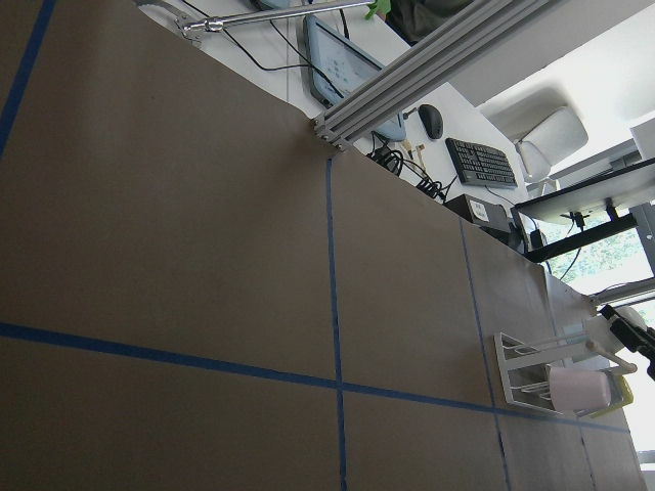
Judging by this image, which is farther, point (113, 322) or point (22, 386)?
point (113, 322)

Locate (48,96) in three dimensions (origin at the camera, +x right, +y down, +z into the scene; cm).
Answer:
(-26.1, -14.2, 44.3)

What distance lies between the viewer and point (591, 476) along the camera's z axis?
1034 millimetres

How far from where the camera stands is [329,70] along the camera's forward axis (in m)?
0.992

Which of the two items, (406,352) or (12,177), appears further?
(406,352)

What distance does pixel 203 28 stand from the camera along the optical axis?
0.769 metres

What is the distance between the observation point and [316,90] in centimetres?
94.3

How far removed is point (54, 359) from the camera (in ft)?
1.212

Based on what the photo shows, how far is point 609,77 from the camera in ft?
7.730

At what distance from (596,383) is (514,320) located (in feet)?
0.832

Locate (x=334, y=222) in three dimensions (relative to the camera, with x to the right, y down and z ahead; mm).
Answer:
(9, -37, 691)

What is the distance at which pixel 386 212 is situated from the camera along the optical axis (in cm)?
80.5

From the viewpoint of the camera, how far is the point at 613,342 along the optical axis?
84.2 cm

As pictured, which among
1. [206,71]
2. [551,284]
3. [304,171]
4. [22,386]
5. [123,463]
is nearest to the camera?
[22,386]

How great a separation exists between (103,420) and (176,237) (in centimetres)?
18.7

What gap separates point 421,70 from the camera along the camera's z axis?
62.3cm

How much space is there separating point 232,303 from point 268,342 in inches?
2.36

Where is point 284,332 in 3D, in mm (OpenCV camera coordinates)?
(-51, 98, 548)

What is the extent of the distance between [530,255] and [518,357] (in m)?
0.621

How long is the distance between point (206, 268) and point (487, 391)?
0.579 metres

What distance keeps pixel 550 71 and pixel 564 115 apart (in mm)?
255

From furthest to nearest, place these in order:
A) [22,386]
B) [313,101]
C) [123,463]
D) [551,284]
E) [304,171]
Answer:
[551,284] → [313,101] → [304,171] → [123,463] → [22,386]

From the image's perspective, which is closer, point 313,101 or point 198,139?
point 198,139
